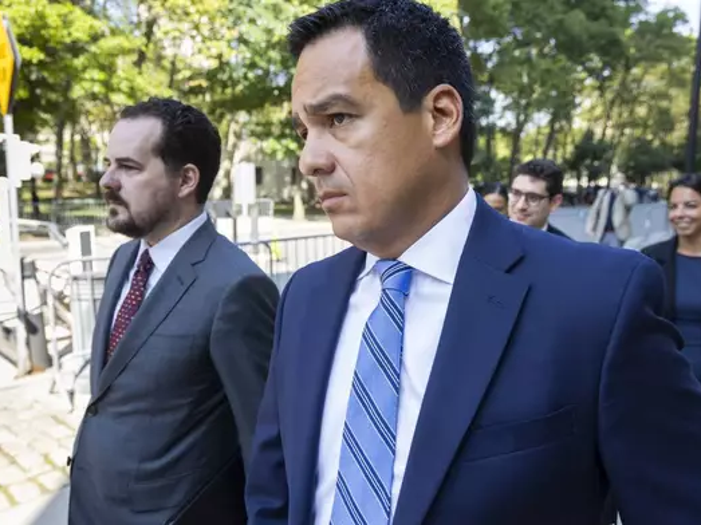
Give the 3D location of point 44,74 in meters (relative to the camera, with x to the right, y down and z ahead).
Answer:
(-7.95, -4.90, 17.28)

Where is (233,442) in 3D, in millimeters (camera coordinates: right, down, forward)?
(-412, 638, 2330)

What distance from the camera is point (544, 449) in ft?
3.61

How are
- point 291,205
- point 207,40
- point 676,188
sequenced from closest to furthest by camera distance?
point 676,188, point 207,40, point 291,205

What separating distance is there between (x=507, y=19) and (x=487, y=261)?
2593 centimetres

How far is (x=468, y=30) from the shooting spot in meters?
23.0

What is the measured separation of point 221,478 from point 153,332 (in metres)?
0.56

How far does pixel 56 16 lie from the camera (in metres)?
15.9

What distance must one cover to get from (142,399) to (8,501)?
283 centimetres

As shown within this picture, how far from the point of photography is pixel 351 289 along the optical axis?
4.86ft

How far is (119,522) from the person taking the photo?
7.15ft

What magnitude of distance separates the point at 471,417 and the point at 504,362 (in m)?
0.12

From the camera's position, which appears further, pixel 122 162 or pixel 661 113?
pixel 661 113

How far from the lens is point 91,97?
19.5m

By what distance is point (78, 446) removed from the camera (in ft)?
7.68

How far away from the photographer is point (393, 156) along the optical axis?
1.23 m

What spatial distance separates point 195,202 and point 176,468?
3.26 feet

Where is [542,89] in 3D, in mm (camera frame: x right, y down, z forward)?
(8304, -7517, 28108)

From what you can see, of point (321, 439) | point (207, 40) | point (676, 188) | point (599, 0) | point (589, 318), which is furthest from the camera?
point (599, 0)

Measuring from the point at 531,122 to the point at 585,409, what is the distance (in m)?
38.9

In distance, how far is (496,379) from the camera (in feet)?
3.74

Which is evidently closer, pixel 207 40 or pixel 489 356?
pixel 489 356

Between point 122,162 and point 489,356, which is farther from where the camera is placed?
point 122,162
